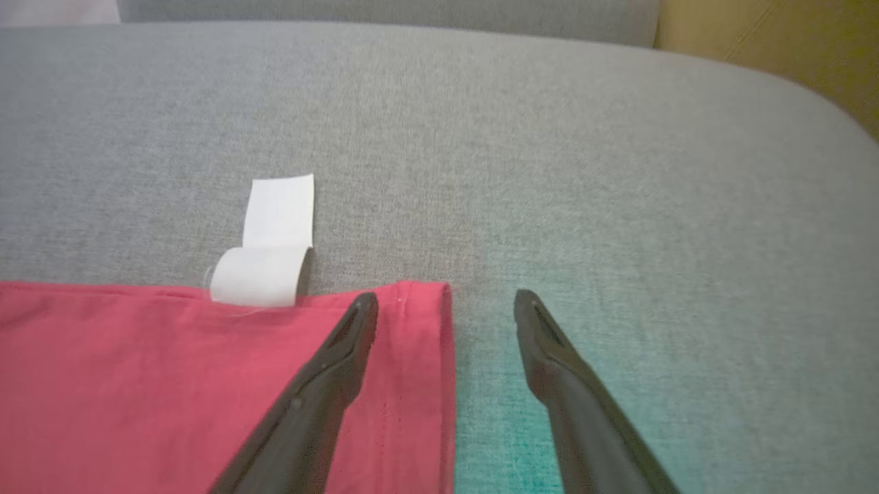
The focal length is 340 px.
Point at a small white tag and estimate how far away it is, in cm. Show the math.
Location: (270, 241)
Edge pixels: (246, 211), (313, 211)
Span in pixels = 313 - 246 = 67 px
True span: about 2.6 cm
Depth = focal length * true span / span in pixels = 340 * 2.6 / 67 = 13.2 cm
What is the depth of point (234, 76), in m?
0.17
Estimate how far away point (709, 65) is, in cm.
21.4
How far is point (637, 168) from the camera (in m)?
0.16
